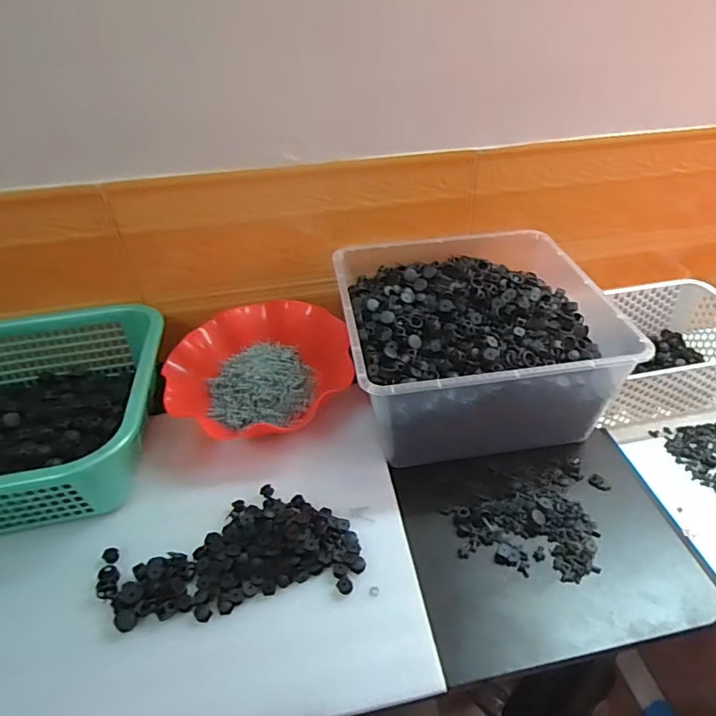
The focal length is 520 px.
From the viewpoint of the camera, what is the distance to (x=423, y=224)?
28.60 inches

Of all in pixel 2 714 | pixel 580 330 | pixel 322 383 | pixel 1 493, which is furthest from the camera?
pixel 322 383

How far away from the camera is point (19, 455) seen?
542 mm

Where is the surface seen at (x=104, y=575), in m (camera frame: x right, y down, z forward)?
(-0.236, 0.204, 0.497)

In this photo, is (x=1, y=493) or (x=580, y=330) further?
(x=580, y=330)

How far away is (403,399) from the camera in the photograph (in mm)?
522

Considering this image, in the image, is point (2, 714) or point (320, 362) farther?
point (320, 362)

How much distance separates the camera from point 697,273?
0.91 meters

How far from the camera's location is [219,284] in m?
0.76

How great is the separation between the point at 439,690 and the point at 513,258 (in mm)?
549

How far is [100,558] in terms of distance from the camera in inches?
20.18

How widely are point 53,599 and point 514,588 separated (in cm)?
42.8

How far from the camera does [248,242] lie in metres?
0.72

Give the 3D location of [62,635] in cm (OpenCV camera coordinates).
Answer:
(-26.2, 24.7, 47.2)

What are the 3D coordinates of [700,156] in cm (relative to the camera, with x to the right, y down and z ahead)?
(48.2, -28.4, 72.6)

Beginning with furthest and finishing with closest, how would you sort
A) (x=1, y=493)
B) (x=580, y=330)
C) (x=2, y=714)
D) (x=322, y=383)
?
(x=322, y=383) > (x=580, y=330) > (x=1, y=493) > (x=2, y=714)

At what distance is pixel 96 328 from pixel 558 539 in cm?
63.2

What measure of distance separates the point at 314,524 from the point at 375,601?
9.4 cm

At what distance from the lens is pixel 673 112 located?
0.72 m

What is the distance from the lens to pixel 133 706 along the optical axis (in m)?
0.42

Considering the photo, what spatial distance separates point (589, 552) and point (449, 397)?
201 millimetres

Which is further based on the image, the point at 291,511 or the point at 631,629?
the point at 291,511

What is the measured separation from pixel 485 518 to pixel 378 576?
12.5 cm
